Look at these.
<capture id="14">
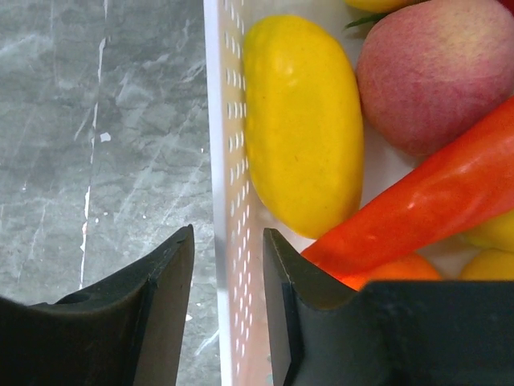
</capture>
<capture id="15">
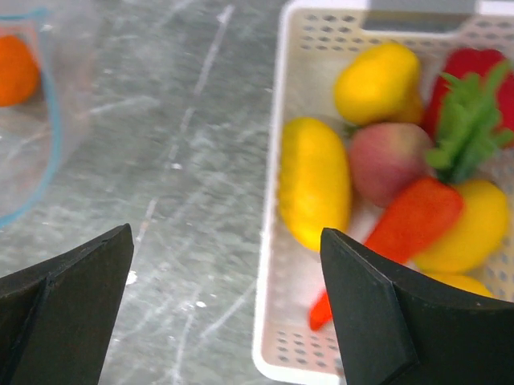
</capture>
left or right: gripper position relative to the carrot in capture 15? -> left
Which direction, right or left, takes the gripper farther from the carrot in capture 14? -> left
